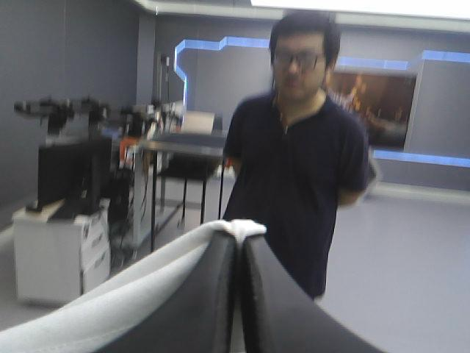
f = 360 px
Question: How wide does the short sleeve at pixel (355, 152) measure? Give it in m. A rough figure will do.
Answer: 0.07 m

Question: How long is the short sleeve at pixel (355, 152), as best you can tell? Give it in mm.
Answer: 190 mm

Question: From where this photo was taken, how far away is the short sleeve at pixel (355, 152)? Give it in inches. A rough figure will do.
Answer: 38 in

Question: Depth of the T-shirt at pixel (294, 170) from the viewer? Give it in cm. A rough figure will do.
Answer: 101 cm

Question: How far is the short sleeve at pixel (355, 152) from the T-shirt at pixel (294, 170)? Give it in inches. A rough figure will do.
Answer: 7 in

